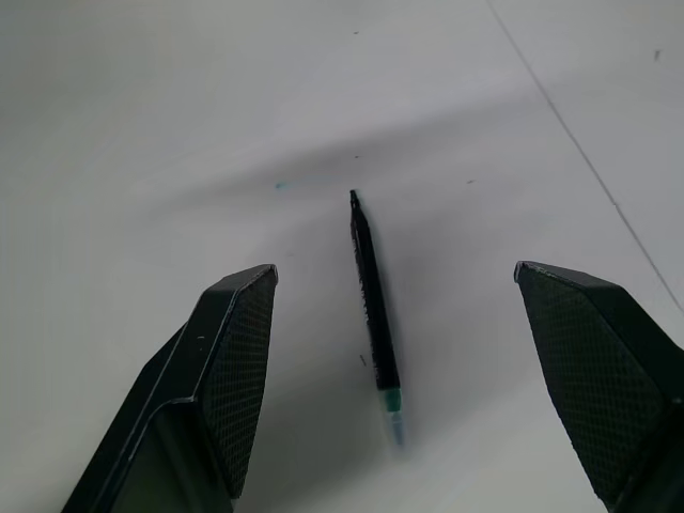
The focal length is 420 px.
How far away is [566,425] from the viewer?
0.082 metres

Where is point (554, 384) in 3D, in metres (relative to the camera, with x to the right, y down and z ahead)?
(0.045, 0.027, 0.087)

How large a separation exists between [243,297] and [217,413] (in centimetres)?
2.1

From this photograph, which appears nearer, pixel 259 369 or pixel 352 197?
pixel 259 369

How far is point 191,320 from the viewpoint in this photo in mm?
70

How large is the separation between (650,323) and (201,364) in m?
0.071

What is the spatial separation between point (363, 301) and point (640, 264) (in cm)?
18.9

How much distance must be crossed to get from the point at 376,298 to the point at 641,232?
0.200 metres

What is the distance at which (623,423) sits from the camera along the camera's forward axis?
6.4 centimetres

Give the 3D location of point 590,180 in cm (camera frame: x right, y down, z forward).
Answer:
(17.0, -5.1, 27.9)

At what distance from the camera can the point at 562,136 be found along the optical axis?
287 mm

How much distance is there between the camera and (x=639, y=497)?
0.063 meters

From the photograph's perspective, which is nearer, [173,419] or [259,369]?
[173,419]

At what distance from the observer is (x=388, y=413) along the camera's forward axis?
0.610 feet

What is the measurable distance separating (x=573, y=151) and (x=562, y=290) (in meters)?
0.247

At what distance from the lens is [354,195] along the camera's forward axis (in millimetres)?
229

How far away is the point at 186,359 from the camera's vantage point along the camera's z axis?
64 millimetres

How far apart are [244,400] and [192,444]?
0.015 metres

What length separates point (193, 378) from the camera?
0.061 m

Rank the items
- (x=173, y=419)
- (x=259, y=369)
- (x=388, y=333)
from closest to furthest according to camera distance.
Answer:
(x=173, y=419) < (x=259, y=369) < (x=388, y=333)

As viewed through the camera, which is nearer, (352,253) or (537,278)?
(537,278)

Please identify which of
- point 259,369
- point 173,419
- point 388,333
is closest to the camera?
point 173,419

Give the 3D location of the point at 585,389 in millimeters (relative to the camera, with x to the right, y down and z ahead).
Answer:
(44, 24, 74)
